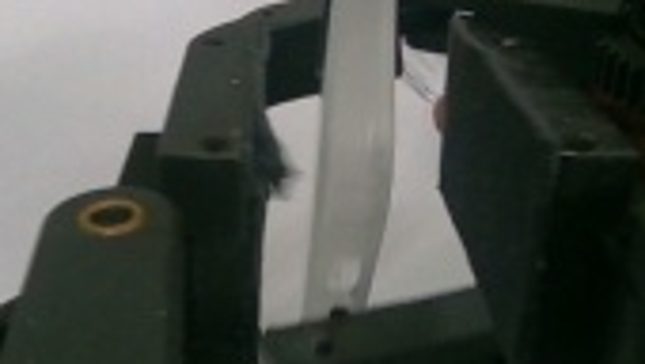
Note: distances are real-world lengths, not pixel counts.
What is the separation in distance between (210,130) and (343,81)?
0.02 m

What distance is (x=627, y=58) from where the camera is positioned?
0.557 feet

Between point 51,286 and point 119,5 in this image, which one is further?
point 119,5

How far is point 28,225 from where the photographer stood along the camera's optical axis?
0.26 m

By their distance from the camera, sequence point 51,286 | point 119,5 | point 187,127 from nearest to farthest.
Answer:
1. point 51,286
2. point 187,127
3. point 119,5

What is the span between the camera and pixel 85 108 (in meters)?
0.29

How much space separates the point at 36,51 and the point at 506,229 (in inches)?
9.64

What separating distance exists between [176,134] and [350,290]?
5.1 centimetres

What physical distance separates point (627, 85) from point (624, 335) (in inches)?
4.22

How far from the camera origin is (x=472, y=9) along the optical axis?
0.18m

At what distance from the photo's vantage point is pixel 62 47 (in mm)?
296

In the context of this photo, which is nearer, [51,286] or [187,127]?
[51,286]

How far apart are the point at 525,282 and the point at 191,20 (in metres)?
0.27

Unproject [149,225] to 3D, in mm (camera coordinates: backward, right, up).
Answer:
(-75, -16, -4)

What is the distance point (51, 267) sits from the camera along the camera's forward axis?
0.07 metres

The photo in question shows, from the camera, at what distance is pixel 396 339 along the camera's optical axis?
0.13 metres

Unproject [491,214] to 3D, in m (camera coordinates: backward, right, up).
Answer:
(-0.089, 0.018, -0.003)

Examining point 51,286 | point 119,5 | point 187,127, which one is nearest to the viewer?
point 51,286

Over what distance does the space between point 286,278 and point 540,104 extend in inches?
8.61

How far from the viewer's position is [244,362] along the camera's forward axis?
8.9cm

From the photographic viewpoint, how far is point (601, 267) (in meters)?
0.08

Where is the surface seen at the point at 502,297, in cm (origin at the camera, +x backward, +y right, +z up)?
(-8.6, 1.8, -1.1)
